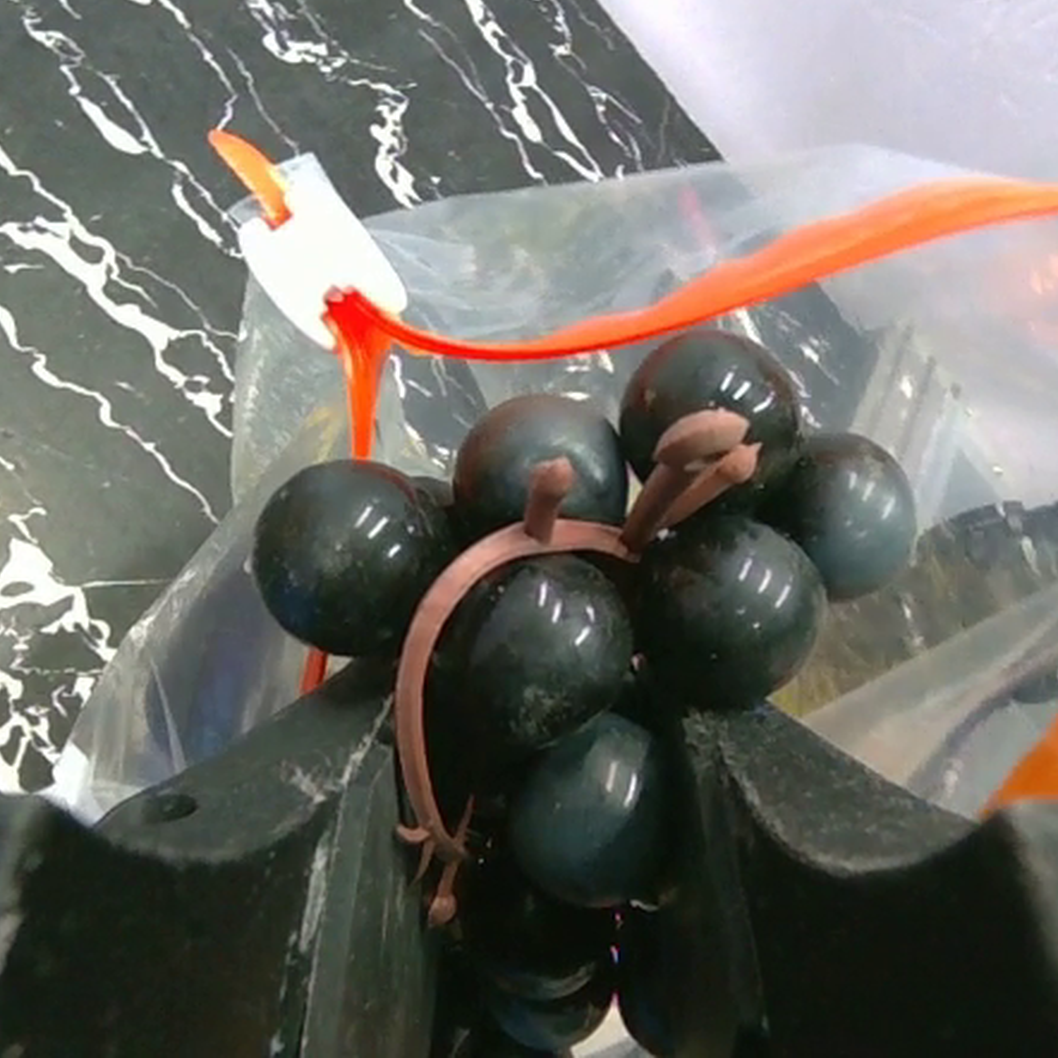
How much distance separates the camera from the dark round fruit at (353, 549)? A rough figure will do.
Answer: 4 inches
